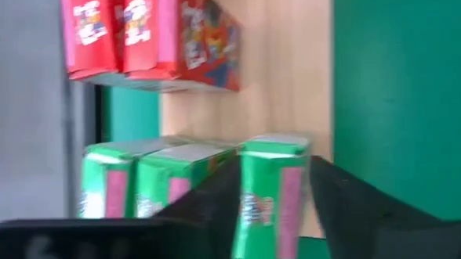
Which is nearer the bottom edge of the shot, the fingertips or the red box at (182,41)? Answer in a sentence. The fingertips are closer to the bottom edge than the red box at (182,41).
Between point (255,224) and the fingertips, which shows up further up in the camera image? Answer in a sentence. In the camera image, the fingertips appear further up.
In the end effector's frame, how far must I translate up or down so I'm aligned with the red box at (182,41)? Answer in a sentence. It's 1.9 inches up in the gripper's frame.
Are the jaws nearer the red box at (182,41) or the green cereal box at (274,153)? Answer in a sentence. Closer one's the green cereal box.
